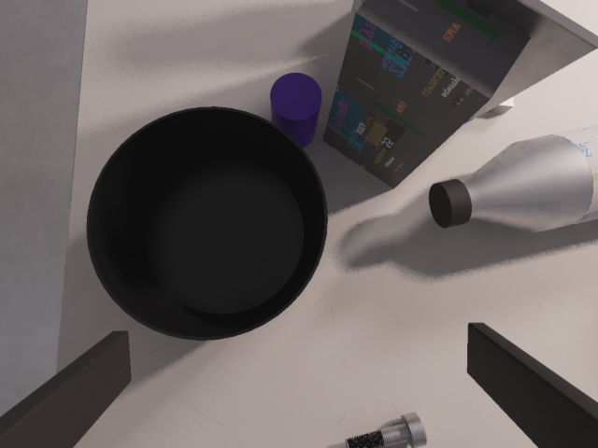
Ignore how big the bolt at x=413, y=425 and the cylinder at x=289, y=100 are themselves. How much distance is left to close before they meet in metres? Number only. 0.194
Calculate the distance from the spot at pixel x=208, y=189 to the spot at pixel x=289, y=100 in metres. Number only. 0.084
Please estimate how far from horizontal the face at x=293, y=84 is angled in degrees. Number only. 0
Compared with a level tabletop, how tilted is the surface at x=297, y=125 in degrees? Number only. 90
